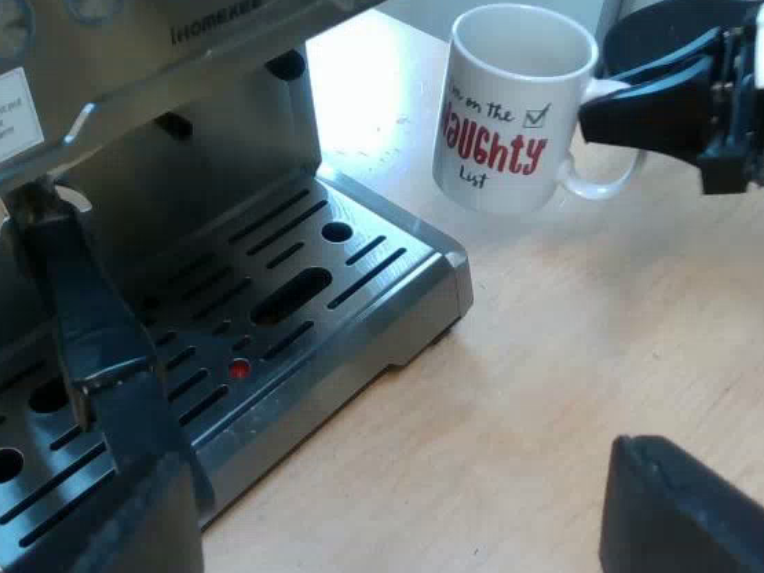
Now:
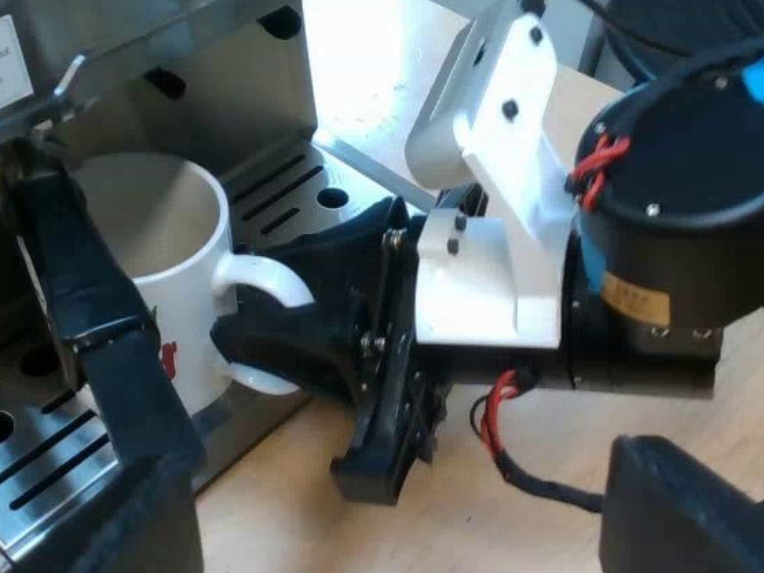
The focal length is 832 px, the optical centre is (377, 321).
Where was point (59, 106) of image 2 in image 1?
[69, 152]
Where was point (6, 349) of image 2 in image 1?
[16, 386]
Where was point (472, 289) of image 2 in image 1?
moved
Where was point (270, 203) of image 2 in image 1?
[275, 237]
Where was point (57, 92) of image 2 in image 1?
[67, 139]
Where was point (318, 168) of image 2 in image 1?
[322, 203]
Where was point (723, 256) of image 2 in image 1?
moved
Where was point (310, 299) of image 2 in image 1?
moved
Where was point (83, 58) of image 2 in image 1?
[92, 106]
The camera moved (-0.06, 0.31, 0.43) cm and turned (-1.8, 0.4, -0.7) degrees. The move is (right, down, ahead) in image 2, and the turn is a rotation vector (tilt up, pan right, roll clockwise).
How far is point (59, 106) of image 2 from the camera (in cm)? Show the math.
Match in image 1: (69, 152)
Lens distortion: small
Without the rotation = (69, 152) rotated by (1.8, -0.4, 0.7) degrees = (62, 120)
Disparity in y = 120 − 106 = 14 px
Pixels from centre = 120 − 321 = -201 px
Depth = (focal length × move down − pixels from centre × move ahead) ÷ disparity = (832 × 0.31 − (-201) × 0.43) ÷ 14 = (257.92 − (-86.43)) ÷ 14 = 344.35 ÷ 14 = 24.6 cm
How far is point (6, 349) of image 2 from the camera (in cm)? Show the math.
Match in image 1: (16, 386)
Lens distortion: small
Without the rotation = (16, 386) rotated by (1.8, -0.4, 0.7) degrees = (9, 355)
Disparity in y = 355 − 349 = 6 px, too small to triangulate
Depth ≈ 40.3 cm
